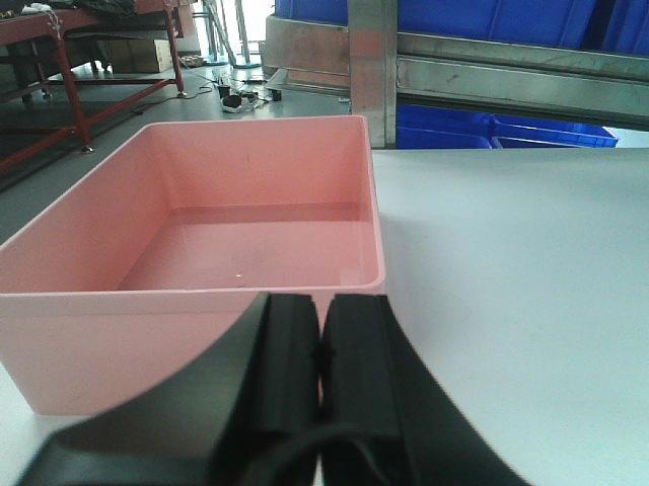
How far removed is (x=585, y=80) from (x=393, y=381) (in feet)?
2.430

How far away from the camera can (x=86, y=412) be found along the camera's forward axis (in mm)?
334

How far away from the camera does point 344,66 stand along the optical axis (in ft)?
2.345

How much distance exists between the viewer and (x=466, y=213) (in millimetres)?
556

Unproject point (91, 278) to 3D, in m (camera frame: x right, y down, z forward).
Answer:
(-0.182, 0.048, 0.414)

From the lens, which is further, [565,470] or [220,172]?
[220,172]

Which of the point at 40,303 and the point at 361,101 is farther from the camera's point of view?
the point at 361,101

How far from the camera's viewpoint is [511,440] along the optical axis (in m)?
0.304

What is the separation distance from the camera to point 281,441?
0.072m

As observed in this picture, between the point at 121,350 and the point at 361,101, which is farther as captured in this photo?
the point at 361,101

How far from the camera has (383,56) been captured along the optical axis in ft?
2.242

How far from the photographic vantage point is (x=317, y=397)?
0.276 ft

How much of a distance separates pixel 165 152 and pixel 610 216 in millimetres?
488

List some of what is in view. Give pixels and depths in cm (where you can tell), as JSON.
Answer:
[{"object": "red-framed bench", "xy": [71, 61]}, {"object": "salmon pink box", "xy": [234, 233], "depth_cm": 53.6}]

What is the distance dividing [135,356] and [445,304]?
0.245m

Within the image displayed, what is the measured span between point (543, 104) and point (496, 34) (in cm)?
12.0

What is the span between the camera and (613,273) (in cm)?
44.7

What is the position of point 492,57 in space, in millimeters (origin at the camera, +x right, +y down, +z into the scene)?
(248, -227, 699)
